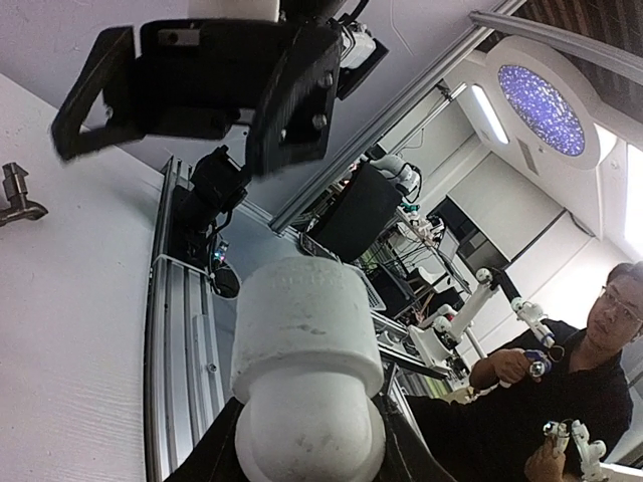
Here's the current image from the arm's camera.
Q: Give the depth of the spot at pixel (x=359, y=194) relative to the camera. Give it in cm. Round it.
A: about 152 cm
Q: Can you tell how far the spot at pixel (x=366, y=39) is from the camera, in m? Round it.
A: about 0.42 m
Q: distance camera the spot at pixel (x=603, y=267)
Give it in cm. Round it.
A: about 348 cm
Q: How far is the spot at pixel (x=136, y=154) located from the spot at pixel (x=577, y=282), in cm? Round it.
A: about 509 cm
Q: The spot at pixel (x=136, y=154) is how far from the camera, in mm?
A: about 631 mm
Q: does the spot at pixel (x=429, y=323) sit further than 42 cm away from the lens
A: yes
